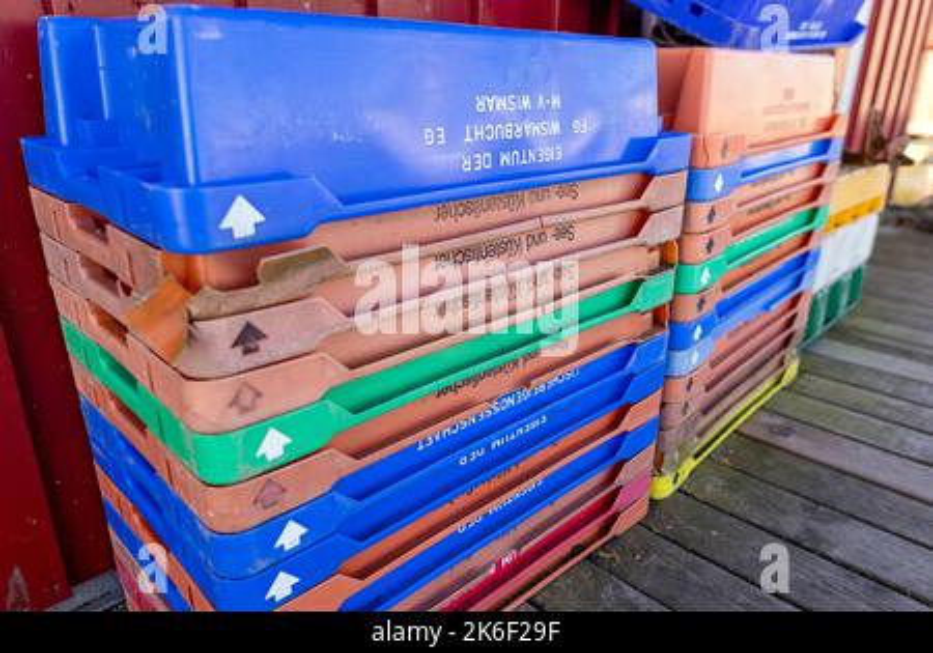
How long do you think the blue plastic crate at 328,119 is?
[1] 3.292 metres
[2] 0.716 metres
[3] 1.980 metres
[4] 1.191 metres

[2] 0.716 metres

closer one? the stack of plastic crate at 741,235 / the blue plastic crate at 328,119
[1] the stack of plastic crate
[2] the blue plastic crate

[2] the blue plastic crate

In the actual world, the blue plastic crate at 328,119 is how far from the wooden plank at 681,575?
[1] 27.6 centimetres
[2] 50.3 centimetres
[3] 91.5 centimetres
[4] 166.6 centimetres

[3] 91.5 centimetres

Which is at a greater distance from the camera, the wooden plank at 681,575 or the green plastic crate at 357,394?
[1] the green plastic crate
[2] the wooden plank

[2] the wooden plank

